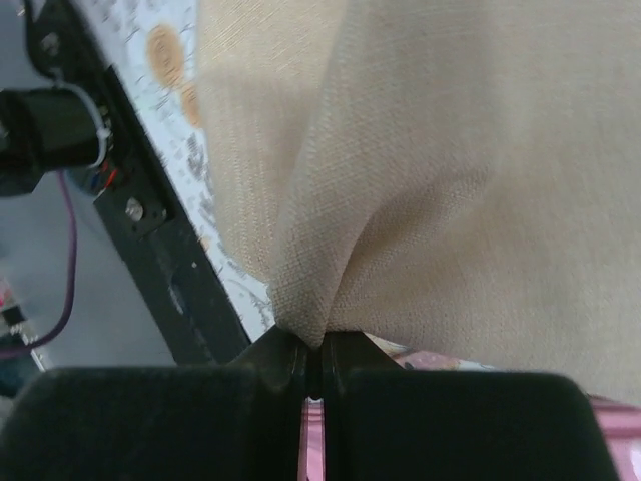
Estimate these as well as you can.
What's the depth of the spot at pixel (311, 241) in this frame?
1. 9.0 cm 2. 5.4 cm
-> 1.
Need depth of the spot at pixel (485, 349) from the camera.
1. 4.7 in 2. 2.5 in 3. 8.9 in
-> 1.
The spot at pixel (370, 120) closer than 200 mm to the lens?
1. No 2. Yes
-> 2.
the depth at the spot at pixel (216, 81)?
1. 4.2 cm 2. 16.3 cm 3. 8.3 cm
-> 2.
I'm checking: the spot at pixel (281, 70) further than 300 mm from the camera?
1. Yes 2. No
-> 2.
